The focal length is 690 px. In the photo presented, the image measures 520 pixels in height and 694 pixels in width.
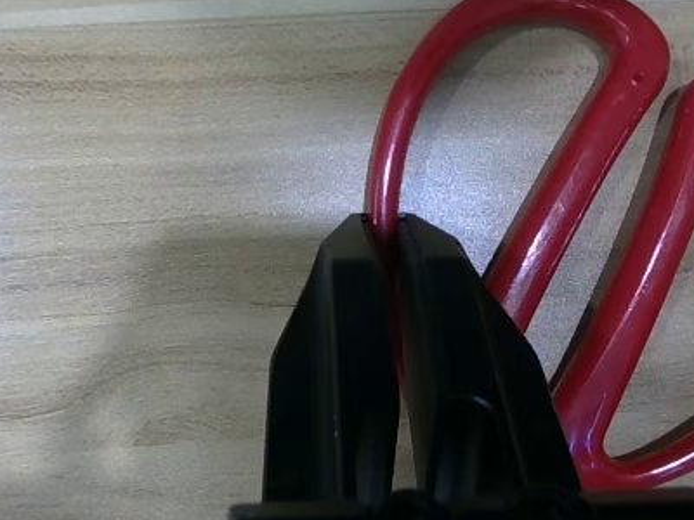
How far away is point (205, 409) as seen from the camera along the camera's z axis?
154mm

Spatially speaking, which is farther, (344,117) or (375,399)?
(344,117)

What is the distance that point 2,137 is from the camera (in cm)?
15.2

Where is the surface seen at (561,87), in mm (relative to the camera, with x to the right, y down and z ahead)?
(47, -38, 148)

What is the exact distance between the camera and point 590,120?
127 mm

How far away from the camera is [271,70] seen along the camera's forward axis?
0.490ft

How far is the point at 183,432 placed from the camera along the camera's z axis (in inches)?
6.09

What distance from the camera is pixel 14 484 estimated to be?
0.156m

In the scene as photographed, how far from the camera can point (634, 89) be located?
0.411 feet

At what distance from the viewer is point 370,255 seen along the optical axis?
0.364ft

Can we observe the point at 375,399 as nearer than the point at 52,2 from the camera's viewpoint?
Yes

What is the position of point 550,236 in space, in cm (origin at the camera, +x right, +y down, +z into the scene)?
(3.8, -0.4, 12.7)

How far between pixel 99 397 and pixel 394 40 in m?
0.103

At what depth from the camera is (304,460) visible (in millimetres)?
81

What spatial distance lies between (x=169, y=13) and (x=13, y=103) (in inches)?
1.59

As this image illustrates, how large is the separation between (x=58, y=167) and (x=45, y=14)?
0.113 feet

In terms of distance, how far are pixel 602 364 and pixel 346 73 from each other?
0.081 m

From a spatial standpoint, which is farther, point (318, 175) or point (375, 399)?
point (318, 175)

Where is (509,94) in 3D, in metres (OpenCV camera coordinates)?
(0.036, -0.037, 0.148)

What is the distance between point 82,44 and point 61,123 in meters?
0.018

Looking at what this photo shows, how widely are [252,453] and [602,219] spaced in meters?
0.091
